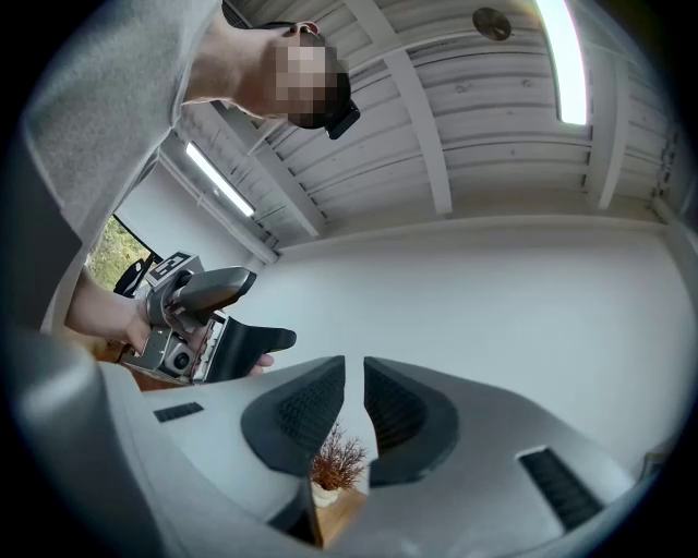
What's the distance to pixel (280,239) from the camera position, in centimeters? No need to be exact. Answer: 377
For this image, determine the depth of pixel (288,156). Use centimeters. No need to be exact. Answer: 166
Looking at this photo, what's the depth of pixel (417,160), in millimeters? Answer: 1282
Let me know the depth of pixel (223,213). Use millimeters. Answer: 2606
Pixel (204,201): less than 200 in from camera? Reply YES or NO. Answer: YES.
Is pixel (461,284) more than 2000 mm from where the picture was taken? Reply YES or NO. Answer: NO.
